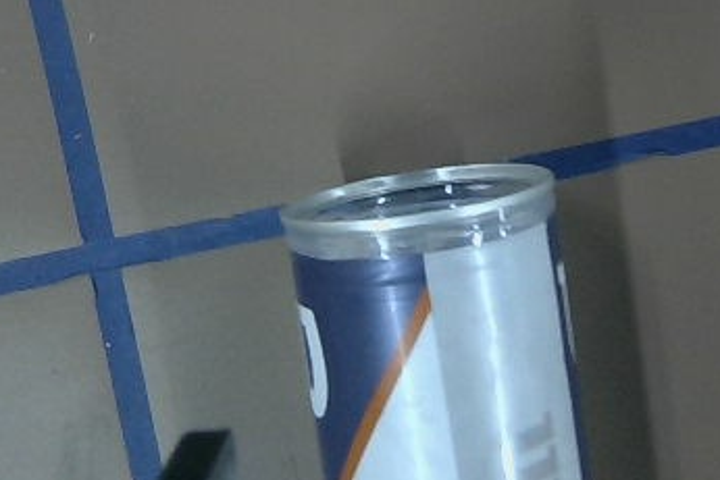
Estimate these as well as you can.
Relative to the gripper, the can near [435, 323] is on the left.
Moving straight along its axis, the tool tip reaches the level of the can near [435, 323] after 3.0 inches.
